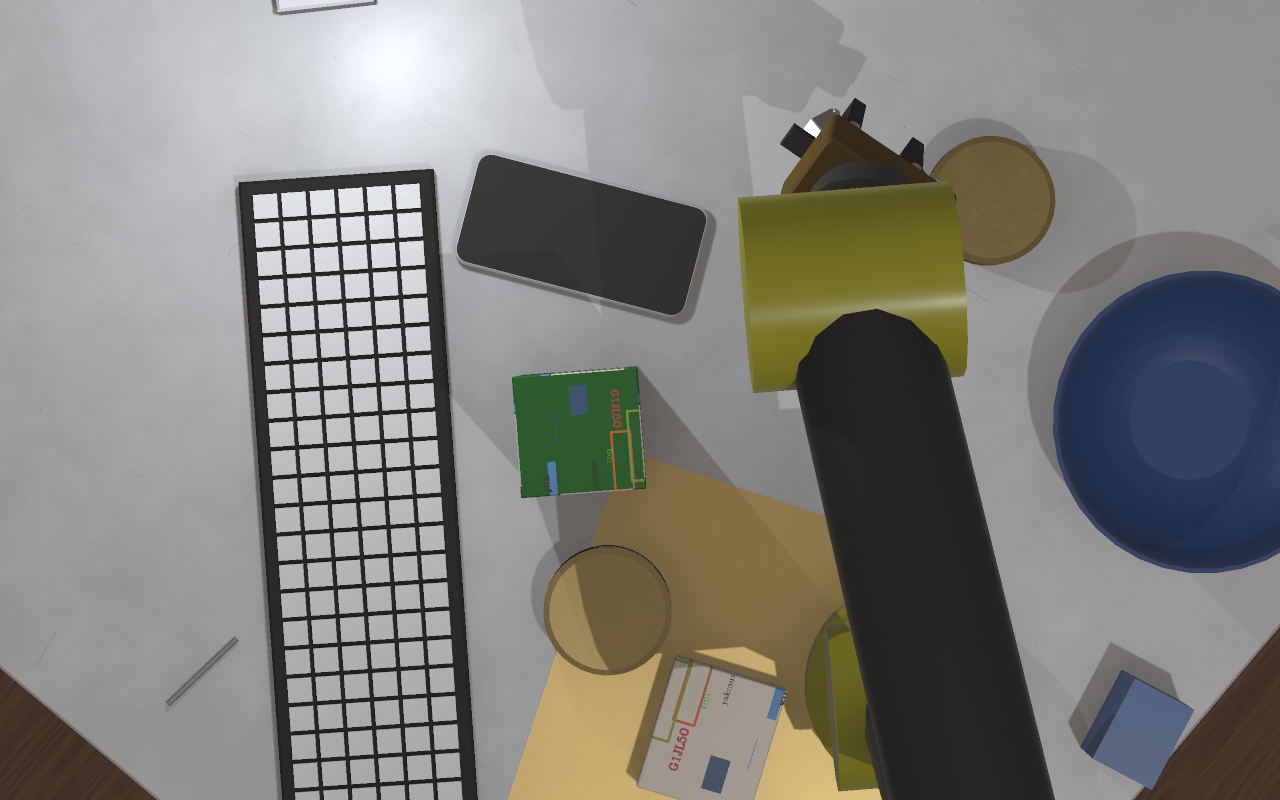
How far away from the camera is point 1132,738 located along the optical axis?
7.550 ft

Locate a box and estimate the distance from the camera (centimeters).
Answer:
[579, 432], 216.5 centimeters

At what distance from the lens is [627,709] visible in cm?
236.7

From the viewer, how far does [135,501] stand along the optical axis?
236.6 cm

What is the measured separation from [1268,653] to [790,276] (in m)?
1.29

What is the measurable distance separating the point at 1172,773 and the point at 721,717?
837 mm

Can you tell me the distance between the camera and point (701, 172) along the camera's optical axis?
236.2 cm

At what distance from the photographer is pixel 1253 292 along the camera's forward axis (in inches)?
91.10

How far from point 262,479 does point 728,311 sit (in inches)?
13.02

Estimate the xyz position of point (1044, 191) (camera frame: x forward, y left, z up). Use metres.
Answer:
(2.327, -0.267, 0.138)

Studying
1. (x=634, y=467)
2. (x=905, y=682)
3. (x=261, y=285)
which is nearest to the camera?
(x=905, y=682)

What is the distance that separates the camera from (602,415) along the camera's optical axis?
7.103ft

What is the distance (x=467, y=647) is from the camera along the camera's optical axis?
2367 mm

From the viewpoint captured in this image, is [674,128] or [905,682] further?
[674,128]

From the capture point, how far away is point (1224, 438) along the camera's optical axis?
2.36 meters

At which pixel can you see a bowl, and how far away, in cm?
[1178, 422], 236.0 cm

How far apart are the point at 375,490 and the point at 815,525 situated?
295mm

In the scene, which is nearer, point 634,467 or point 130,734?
point 634,467

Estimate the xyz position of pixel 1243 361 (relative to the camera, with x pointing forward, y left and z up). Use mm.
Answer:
(2357, -403, 26)
